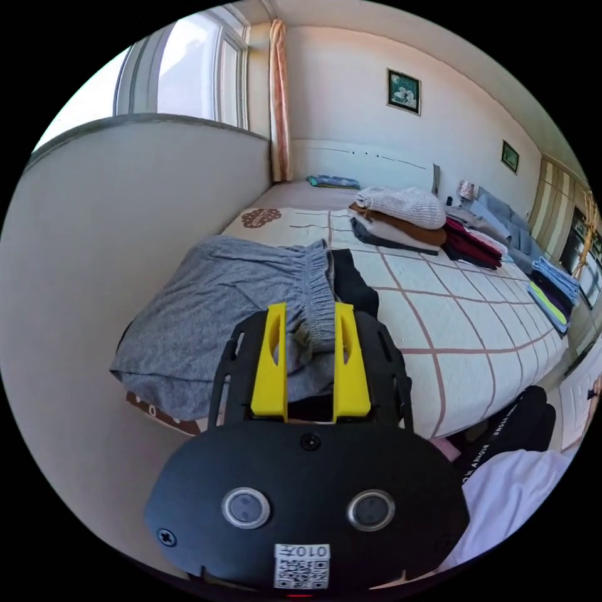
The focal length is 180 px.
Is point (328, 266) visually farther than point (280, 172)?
No

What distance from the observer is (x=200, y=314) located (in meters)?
0.28

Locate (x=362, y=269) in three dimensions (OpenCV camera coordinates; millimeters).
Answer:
(198, -127, 557)

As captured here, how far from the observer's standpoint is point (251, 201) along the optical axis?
121.2 centimetres

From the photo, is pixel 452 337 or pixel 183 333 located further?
pixel 452 337

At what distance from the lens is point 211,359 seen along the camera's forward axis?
0.750ft

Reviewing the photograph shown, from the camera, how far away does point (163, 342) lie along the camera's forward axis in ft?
0.75

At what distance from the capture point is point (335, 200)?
121.3 cm

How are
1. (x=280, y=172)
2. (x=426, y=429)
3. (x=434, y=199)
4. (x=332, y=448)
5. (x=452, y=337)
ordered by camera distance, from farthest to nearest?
(x=280, y=172)
(x=434, y=199)
(x=452, y=337)
(x=426, y=429)
(x=332, y=448)

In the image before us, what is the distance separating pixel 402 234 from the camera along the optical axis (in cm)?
61.9

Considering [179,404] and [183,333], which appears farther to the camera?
[183,333]

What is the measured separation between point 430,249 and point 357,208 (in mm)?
380

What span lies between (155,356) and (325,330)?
262 millimetres

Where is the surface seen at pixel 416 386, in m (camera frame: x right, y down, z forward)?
(0.228, 0.158, 0.289)

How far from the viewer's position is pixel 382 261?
596 mm

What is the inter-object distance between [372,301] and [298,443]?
0.28 meters

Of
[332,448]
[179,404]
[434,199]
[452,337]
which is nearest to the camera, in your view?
[332,448]

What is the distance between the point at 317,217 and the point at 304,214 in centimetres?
8.7

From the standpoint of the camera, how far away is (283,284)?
1.059ft

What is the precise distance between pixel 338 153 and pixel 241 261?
221.8cm

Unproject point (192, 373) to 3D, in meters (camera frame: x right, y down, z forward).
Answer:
(-0.154, 0.091, 0.207)

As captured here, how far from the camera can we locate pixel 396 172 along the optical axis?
1.68 metres

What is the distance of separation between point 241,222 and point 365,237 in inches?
25.38
